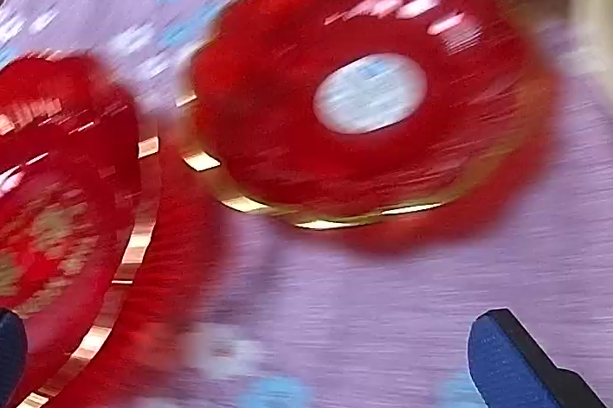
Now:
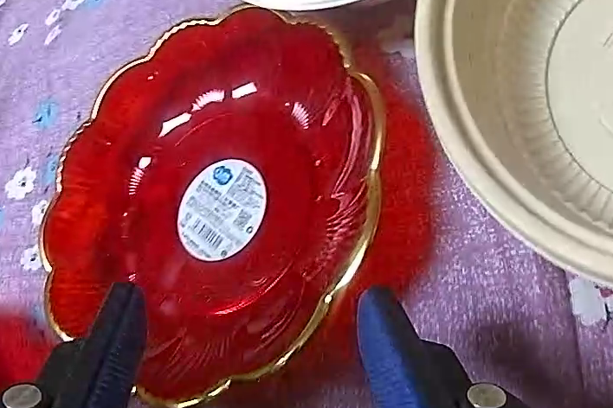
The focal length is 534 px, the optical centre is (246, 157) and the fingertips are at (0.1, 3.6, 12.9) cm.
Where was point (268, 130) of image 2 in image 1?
[426, 46]
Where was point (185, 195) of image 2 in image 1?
[331, 77]
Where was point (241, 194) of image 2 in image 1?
[386, 87]
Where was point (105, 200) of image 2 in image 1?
[249, 61]
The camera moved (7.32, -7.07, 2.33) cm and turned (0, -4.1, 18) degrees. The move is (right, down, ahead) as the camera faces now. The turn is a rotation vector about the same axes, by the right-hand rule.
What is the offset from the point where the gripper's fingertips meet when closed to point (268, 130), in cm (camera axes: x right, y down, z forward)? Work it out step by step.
Same point in image 1: (426, 46)
Lens distortion: small
Without the rotation = (426, 46) rotated by (0, 4.1, -18) degrees = (424, -14)
Parallax in x = 424 - 268 = 156 px
Pixels from centre = 424 - 246 = 178 px
Depth = (focal length * move right - pixels from centre * move ahead) / parallax = (534 * 7.32 - 178 * 2.33) / 156 = (3908.88 - 414.74) / 156 = 3494.14 / 156 = 22.4 cm
Right of the camera = (x - centre x) * depth / focal length = (268 - 246) * 22.4 / 534 = 0.9 cm
Down from the camera = (y - centre y) * depth / focal length = (130 - 157) * 22.4 / 534 = -1.1 cm
From the fingertips = (right, down, depth) - fingertips = (0.9, -1.1, 22.4) - (0.1, 3.6, 12.9) = (0.8, -4.7, 9.5) cm
Would the fingertips close on that exact spot? no
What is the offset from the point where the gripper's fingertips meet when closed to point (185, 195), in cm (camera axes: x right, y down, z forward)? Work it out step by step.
Same point in image 1: (331, 77)
Lens distortion: small
Without the rotation = (331, 77) rotated by (0, 4.1, -18) degrees = (341, 47)
Parallax in x = 341 - 185 = 156 px
Pixels from centre = 341 - 246 = 95 px
Depth = (focal length * move right - pixels from centre * move ahead) / parallax = (534 * 7.32 - 95 * 2.33) / 156 = (3908.88 - 221.35) / 156 = 3687.53 / 156 = 23.6 cm
Right of the camera = (x - centre x) * depth / focal length = (185 - 246) * 23.6 / 534 = -2.7 cm
Down from the camera = (y - centre y) * depth / focal length = (195 - 157) * 23.6 / 534 = 1.7 cm
From the fingertips = (right, down, depth) - fingertips = (-2.7, 1.7, 23.6) - (0.1, 3.6, 12.9) = (-2.8, -1.9, 10.7) cm
Would the fingertips close on that exact spot? no
